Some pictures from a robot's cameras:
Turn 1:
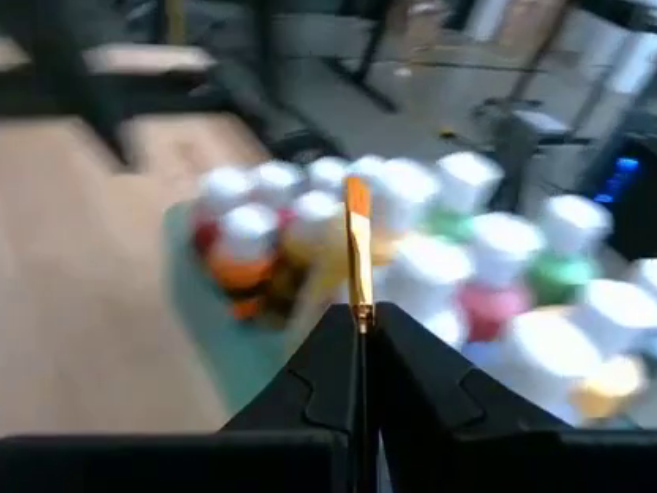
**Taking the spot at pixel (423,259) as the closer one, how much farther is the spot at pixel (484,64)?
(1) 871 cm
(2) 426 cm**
(2) 426 cm

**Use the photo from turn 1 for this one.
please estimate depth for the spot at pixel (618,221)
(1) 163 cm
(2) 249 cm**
(2) 249 cm

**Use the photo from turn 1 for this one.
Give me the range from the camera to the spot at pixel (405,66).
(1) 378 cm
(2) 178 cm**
(1) 378 cm

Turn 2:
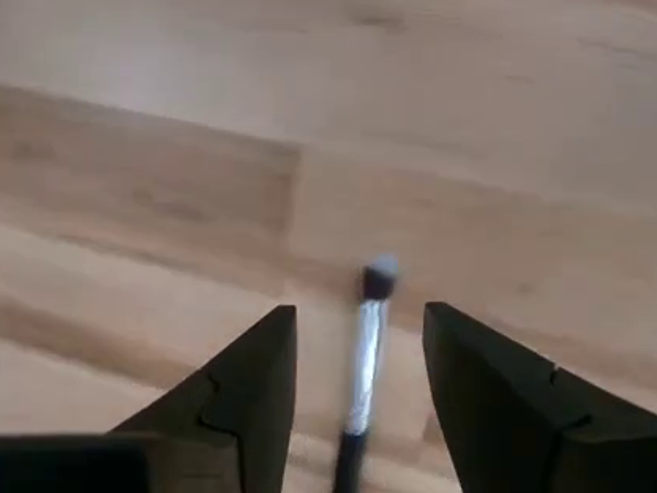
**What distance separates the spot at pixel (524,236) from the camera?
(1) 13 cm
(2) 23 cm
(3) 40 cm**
(1) 13 cm

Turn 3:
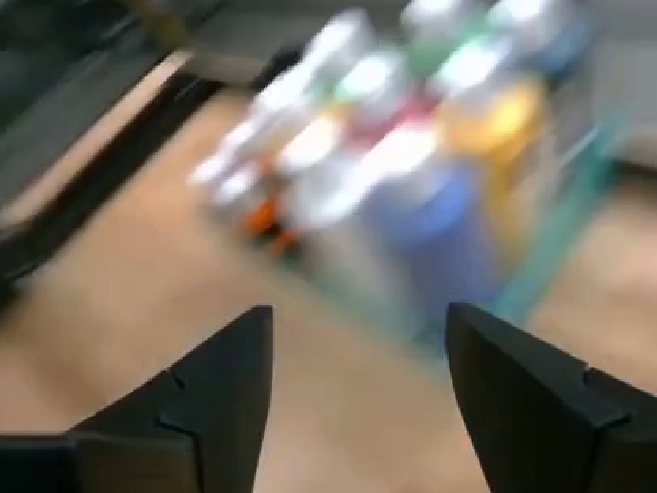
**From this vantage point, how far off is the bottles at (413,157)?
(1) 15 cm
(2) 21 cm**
(2) 21 cm

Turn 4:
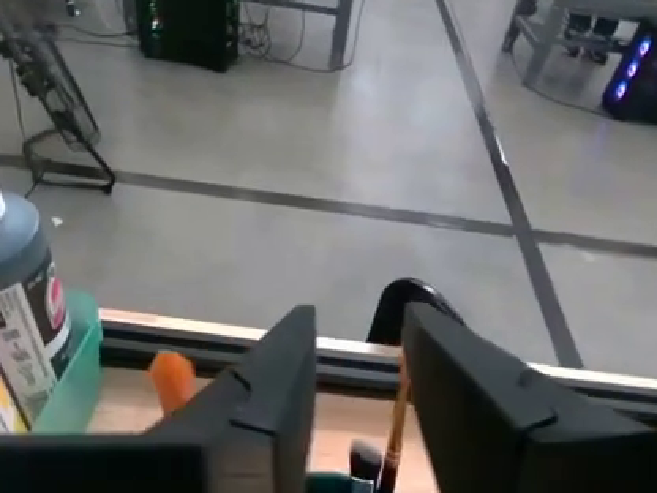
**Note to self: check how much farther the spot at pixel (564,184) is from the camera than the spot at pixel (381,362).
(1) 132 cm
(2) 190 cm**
(2) 190 cm

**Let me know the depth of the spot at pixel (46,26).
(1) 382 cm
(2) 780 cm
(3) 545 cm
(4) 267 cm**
(4) 267 cm

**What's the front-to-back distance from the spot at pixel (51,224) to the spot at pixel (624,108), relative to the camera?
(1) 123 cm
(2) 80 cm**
(1) 123 cm

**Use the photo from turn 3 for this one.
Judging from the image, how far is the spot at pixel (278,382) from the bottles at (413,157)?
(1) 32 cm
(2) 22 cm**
(2) 22 cm

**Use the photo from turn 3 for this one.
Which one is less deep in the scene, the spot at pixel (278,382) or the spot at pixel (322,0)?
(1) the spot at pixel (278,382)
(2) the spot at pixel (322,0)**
(1) the spot at pixel (278,382)

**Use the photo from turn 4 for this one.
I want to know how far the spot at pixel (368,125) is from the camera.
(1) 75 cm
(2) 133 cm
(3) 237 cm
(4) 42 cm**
(3) 237 cm

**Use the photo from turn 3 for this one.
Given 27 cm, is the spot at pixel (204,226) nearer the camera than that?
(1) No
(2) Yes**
(1) No

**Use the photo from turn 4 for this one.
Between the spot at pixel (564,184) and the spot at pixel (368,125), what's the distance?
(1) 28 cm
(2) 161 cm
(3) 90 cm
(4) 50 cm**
(3) 90 cm

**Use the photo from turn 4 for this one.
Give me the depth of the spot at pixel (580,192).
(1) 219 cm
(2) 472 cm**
(1) 219 cm

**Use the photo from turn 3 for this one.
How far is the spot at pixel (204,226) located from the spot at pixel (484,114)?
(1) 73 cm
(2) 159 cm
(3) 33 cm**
(3) 33 cm

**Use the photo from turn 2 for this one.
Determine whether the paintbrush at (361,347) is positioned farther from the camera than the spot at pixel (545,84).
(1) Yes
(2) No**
(1) Yes

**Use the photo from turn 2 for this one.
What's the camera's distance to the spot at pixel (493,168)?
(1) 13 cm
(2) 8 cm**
(1) 13 cm

